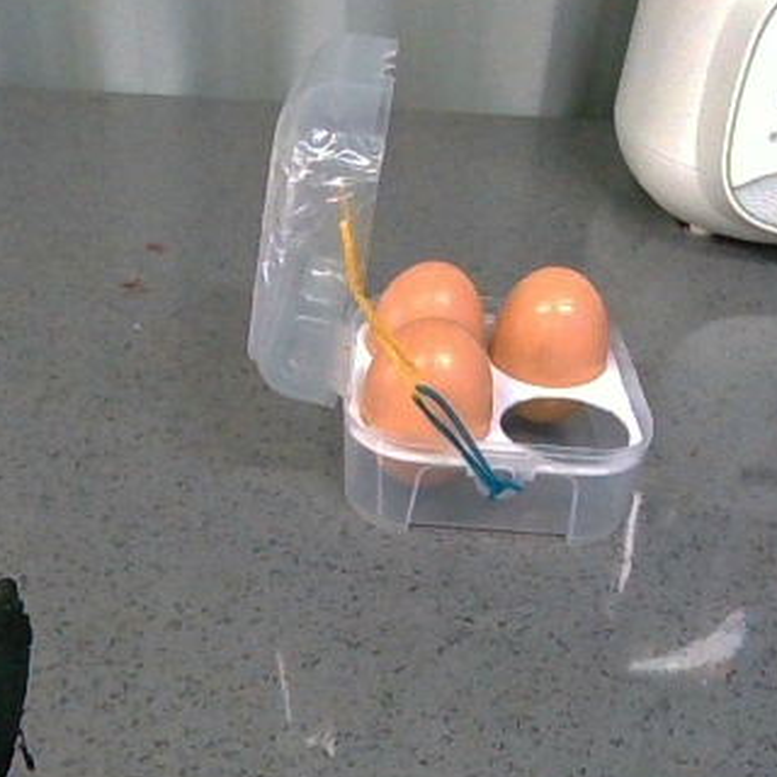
Query: Work out how far the gripper fingertips are from the egg @ (426, 290).
Result: roughly 9.5 inches
